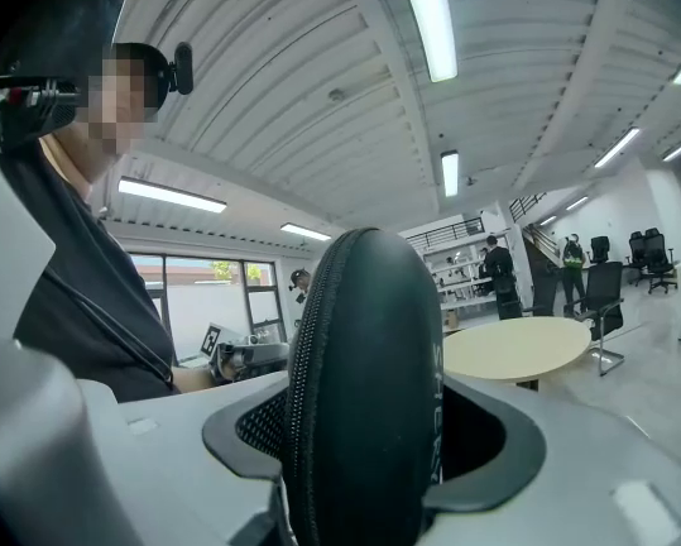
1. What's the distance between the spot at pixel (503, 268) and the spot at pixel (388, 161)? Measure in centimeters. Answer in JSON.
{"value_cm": 254}
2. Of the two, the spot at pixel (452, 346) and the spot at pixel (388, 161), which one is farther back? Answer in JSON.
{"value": "spot at pixel (388, 161)"}
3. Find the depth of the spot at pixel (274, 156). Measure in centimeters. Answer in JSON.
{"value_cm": 194}
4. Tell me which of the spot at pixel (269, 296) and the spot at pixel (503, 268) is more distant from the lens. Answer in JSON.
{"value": "spot at pixel (269, 296)"}
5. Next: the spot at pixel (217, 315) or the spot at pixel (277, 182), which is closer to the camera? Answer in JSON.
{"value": "spot at pixel (277, 182)"}
